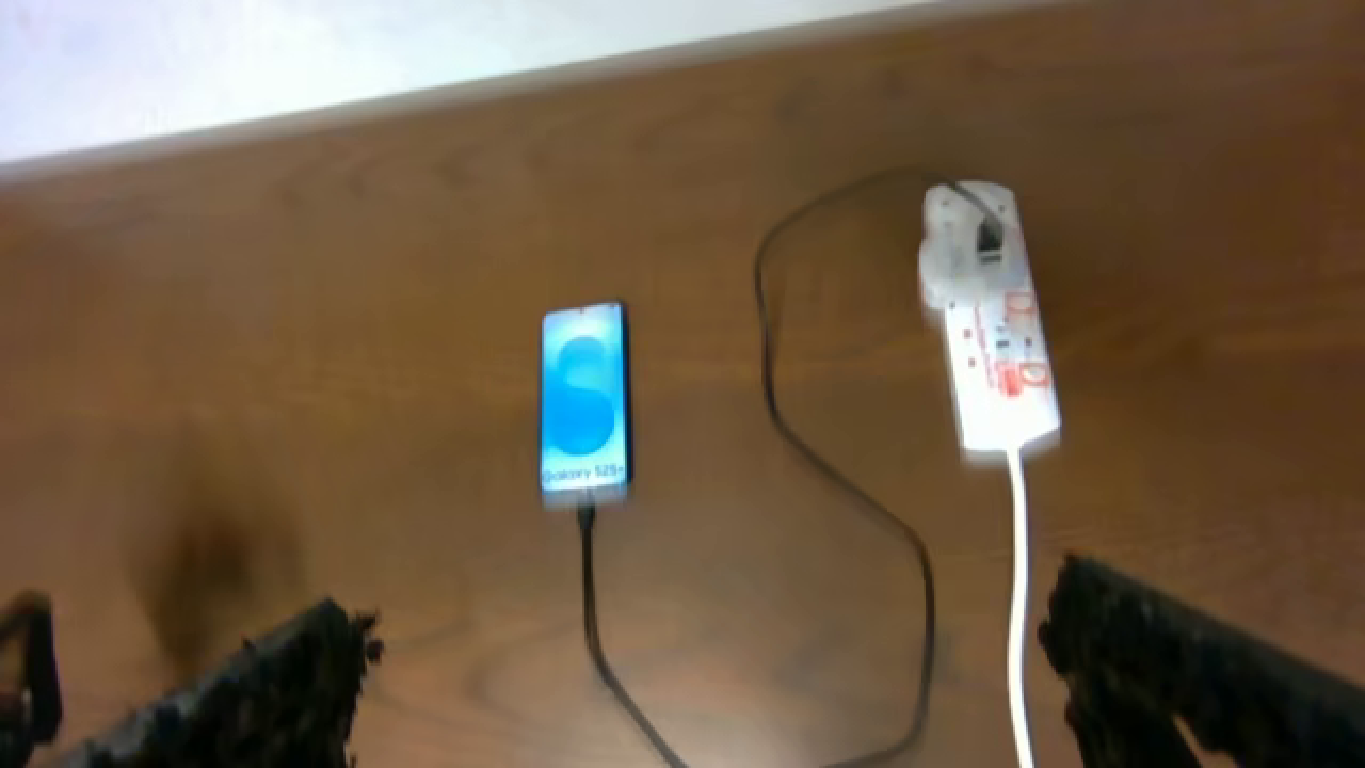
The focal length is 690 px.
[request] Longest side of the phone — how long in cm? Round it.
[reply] 16cm
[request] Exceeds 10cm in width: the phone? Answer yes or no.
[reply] No
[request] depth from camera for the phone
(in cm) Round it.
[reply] 57cm
